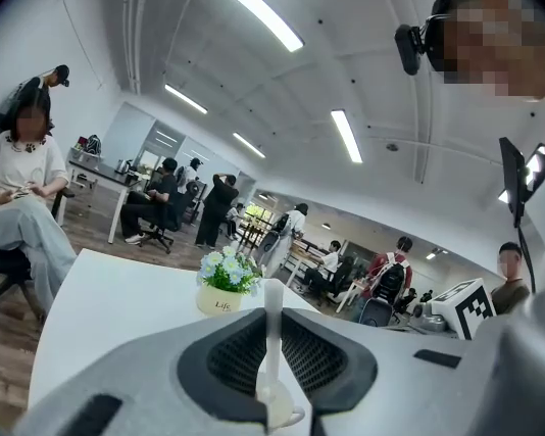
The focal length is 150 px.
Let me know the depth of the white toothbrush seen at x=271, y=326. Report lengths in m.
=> 0.09 m
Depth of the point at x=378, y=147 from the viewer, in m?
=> 2.92 m
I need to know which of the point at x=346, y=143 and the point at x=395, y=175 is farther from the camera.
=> the point at x=395, y=175
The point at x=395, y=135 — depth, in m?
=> 2.42 m
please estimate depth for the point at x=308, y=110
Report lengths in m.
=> 3.16 m
